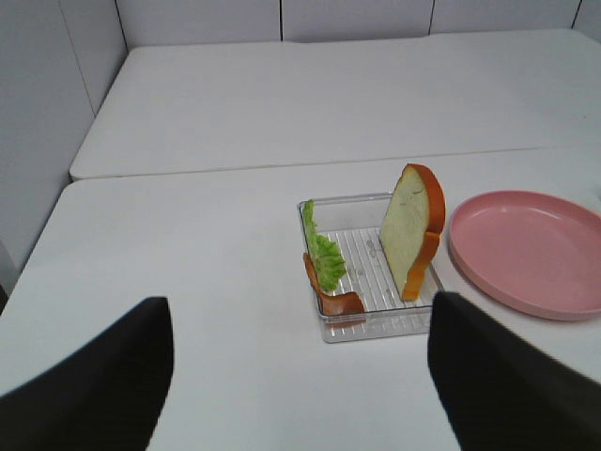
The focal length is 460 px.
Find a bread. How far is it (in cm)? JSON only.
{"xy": [414, 220], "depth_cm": 49.8}
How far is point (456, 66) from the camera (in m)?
1.076
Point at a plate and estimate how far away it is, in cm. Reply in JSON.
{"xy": [527, 246], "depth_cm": 59.4}
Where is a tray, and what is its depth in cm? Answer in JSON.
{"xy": [349, 220], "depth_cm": 62.2}
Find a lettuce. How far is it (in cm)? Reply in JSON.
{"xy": [329, 257], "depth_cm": 58.1}
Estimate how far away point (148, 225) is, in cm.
63.7
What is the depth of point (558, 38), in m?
1.215
